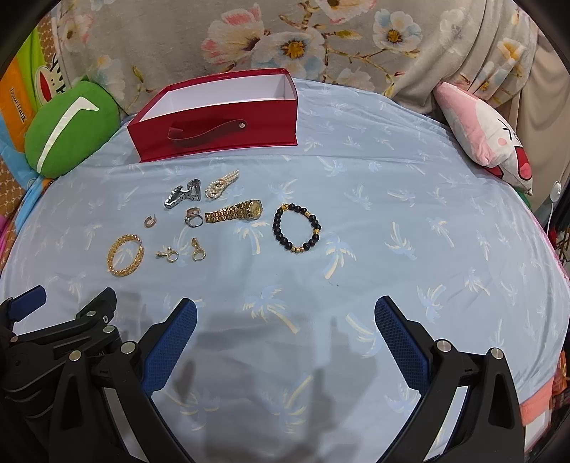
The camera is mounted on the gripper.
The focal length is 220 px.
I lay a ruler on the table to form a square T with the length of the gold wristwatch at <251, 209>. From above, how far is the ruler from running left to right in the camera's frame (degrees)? 86°
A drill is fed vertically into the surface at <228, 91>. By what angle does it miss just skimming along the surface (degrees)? 5°
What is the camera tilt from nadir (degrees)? 40°
